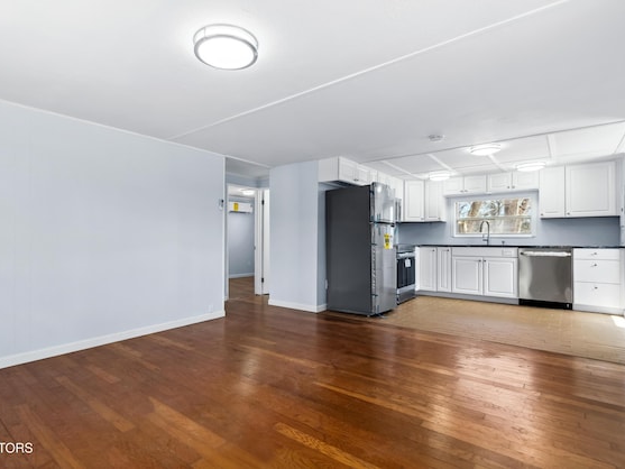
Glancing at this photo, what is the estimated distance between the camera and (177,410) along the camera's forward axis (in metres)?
2.17

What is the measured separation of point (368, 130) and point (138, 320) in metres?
3.44

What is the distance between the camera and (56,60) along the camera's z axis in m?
2.20

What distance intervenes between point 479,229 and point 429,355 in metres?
4.47

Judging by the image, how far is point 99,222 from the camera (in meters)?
3.48

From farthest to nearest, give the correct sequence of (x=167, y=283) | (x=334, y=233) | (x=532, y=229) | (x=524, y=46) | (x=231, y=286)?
(x=231, y=286) > (x=532, y=229) > (x=334, y=233) > (x=167, y=283) > (x=524, y=46)

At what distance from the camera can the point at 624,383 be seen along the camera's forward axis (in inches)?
109

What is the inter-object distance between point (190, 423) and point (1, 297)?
221 centimetres

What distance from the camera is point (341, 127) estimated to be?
3684mm

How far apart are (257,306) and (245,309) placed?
245 millimetres

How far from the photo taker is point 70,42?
2007 millimetres

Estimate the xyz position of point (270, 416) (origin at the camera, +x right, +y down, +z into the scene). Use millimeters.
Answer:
(-267, 1153, 2113)

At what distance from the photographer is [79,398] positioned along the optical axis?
2276mm

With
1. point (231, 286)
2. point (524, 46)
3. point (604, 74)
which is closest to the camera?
point (524, 46)

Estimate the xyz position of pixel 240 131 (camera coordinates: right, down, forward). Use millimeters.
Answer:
(-825, -1169, 3787)

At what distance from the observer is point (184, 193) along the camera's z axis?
14.3ft

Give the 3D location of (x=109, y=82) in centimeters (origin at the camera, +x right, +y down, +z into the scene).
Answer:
(-159, -119, 254)

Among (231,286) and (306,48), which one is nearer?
(306,48)

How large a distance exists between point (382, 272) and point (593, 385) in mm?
2656

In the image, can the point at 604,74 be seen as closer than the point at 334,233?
Yes

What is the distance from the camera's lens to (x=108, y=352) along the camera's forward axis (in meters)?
3.22

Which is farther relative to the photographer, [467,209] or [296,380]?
[467,209]

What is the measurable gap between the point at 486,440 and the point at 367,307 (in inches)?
118
